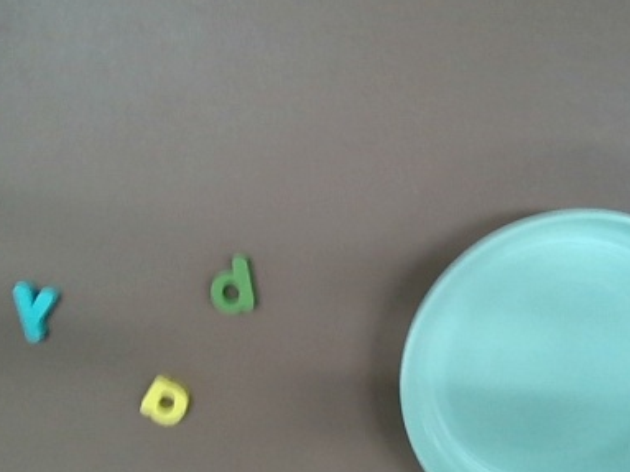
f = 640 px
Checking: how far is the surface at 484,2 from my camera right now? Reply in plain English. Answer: I'd say 0.352 meters.
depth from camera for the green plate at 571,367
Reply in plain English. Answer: About 0.374 meters from the camera.
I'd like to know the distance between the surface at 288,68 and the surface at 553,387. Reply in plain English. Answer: I get 0.245 meters.
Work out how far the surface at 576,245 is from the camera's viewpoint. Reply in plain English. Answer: 0.359 meters.
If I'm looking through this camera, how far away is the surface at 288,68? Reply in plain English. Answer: About 0.363 meters from the camera.
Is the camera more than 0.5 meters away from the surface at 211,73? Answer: nope
